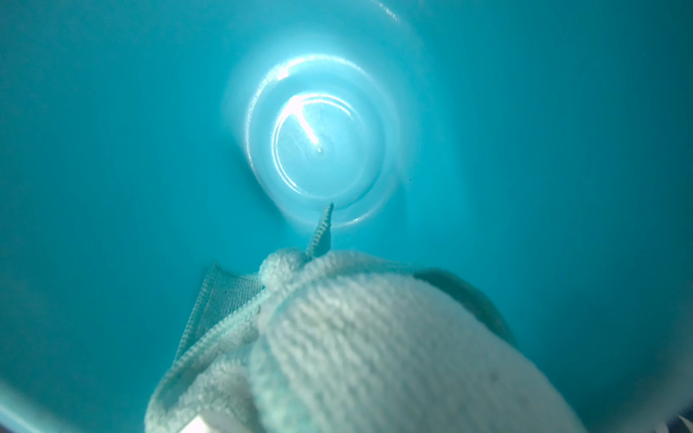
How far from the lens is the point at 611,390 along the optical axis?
54mm

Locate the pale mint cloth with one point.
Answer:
[374, 345]

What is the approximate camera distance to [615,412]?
5.3cm
